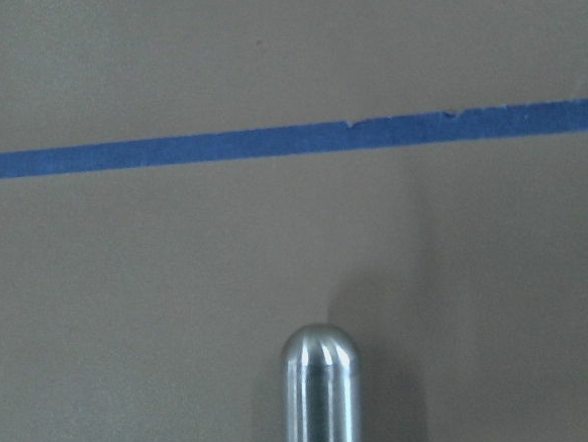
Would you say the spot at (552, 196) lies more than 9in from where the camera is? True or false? False.
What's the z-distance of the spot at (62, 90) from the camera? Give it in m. 0.177m, roughly.
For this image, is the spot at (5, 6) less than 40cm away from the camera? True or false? True.
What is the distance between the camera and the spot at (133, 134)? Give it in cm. 17.3cm from the camera.
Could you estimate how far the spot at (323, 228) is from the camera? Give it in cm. 16.2cm or so.
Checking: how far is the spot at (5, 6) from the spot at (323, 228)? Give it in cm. 14.9cm or so.
